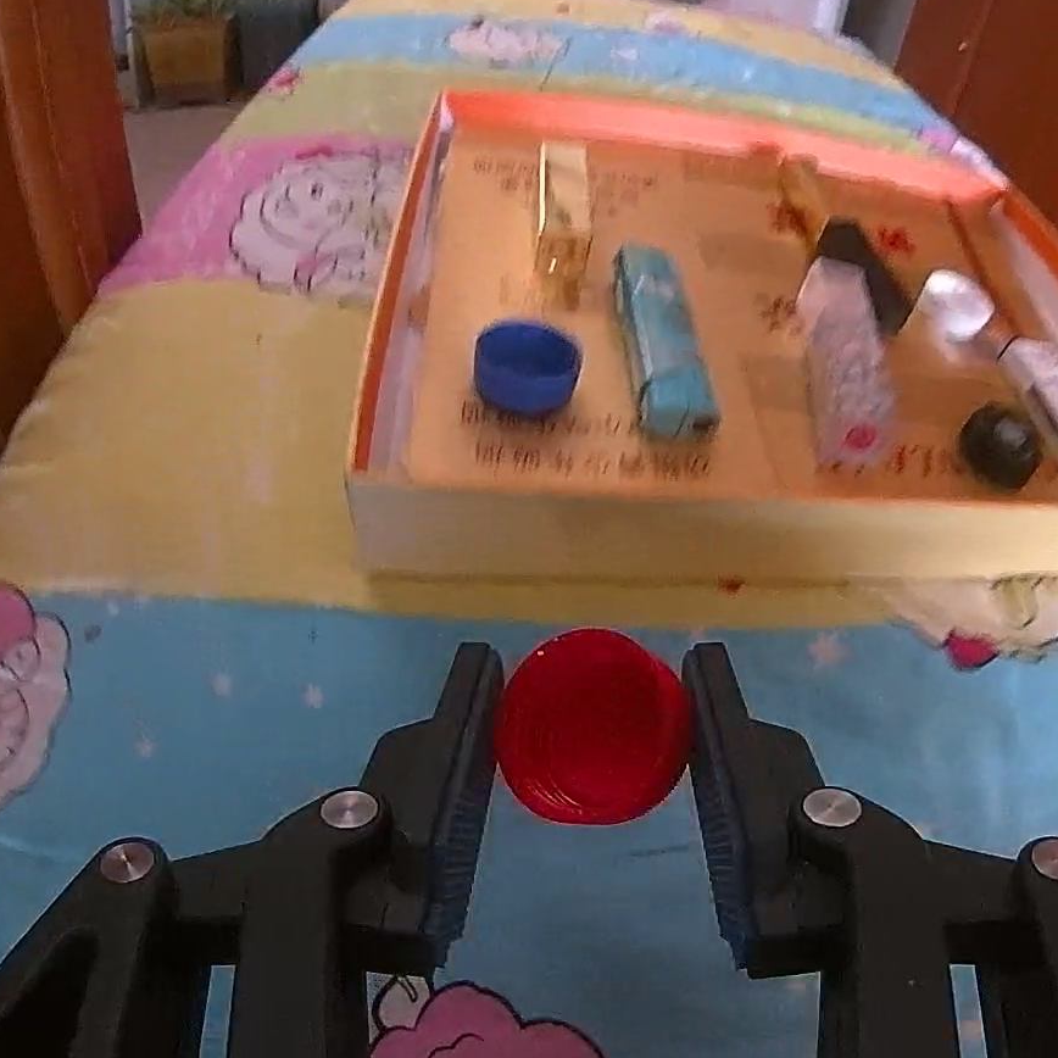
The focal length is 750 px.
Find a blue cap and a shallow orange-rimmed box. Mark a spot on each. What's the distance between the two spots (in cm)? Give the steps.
Blue cap: at (524, 366), depth ≈ 20.9 cm
Shallow orange-rimmed box: at (731, 532), depth ≈ 16.7 cm
Offset across the image ≈ 6.6 cm
Depth offset = 20.9 - 16.7 = 4.2 cm
Straight-line distance = √(offset across the image² + depth offset²) = √(6.6² + 4.2²) = 7.8 cm
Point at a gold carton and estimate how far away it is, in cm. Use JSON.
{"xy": [562, 221], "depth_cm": 24.6}
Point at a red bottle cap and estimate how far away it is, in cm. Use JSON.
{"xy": [592, 739], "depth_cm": 10.8}
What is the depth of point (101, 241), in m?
0.244
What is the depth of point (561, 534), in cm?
16.3
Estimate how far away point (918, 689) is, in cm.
17.0
